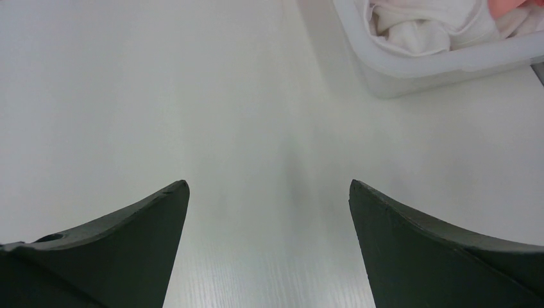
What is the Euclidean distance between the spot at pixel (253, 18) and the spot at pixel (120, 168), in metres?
Approx. 0.240 metres.
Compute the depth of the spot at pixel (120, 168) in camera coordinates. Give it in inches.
Approx. 12.1 inches.
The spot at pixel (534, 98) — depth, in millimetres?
Approx. 263 millimetres.
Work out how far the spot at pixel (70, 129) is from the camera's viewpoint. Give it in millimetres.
Approx. 334 millimetres.
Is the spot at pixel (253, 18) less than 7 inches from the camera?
No.
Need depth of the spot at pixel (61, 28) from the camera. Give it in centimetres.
Approx. 39.5 centimetres.
